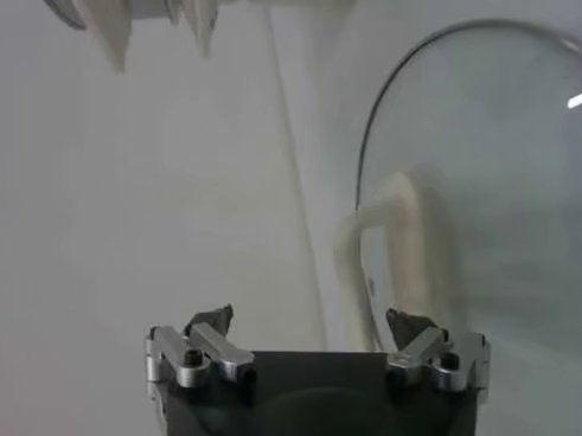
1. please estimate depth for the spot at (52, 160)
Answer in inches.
21.5 inches
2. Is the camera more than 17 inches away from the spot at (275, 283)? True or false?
true
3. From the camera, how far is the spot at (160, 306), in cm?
55.5 centimeters
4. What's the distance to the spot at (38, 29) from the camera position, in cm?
55.9 centimeters
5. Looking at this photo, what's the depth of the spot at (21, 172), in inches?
21.1 inches
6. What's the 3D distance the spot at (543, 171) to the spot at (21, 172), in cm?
60.7 centimeters
